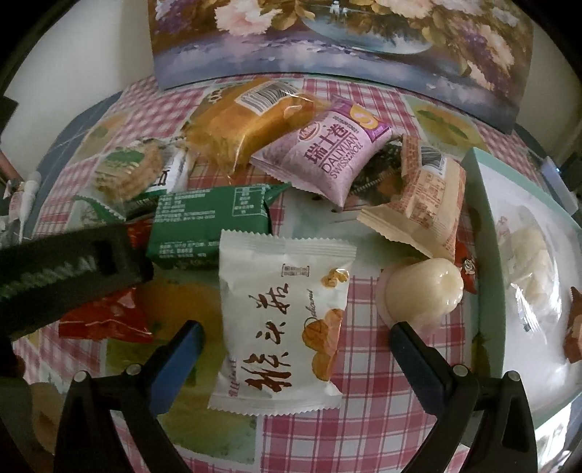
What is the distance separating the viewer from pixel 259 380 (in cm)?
8.2

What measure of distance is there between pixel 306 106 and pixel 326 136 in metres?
0.049

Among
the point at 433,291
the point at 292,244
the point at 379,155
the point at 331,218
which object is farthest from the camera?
the point at 379,155

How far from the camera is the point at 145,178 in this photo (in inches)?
4.45

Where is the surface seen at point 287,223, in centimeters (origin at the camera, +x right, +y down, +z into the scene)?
(-0.4, -2.0, 13.5)

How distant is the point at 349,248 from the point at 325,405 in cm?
7.7

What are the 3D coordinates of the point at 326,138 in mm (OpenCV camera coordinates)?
(19, -69, 117)

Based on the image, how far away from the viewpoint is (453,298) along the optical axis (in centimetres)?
8.0

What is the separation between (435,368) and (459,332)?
0.226ft

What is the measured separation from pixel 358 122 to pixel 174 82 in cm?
30.2

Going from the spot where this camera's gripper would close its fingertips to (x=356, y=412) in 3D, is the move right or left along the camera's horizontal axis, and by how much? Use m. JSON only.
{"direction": "right", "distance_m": 0.032}

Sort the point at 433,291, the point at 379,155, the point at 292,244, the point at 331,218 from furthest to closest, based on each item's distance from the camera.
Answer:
1. the point at 379,155
2. the point at 331,218
3. the point at 292,244
4. the point at 433,291

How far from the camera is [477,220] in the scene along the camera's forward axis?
123 mm

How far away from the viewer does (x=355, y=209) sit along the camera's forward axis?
0.455 ft

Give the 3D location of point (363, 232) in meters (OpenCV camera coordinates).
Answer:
(0.043, -0.014, 0.133)

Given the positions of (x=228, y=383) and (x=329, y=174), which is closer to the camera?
(x=228, y=383)

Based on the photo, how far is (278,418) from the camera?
94mm

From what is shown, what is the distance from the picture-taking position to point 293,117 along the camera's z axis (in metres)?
0.141

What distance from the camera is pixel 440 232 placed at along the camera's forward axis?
0.098 meters

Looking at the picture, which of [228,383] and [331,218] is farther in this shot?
[331,218]

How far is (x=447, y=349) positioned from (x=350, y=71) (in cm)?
31.5

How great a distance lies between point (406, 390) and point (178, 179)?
0.630ft

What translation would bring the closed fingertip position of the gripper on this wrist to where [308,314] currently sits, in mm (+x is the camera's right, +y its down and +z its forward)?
(5, -12, -37)

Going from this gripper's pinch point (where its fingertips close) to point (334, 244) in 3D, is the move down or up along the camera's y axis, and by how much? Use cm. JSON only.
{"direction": "up", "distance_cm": 4.2}

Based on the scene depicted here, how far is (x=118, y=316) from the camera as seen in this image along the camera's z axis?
0.089 meters

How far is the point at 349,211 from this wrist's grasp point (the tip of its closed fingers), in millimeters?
73

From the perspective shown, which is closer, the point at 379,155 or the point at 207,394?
the point at 207,394
